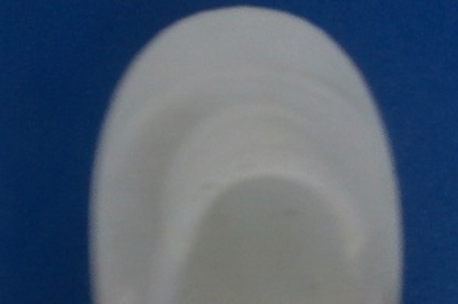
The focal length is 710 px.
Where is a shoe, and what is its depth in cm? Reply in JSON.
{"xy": [247, 256], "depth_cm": 13.3}
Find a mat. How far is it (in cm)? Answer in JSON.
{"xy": [29, 129], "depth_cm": 13.2}
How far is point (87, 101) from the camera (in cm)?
13.1
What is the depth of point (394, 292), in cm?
13.8
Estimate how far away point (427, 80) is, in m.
0.128
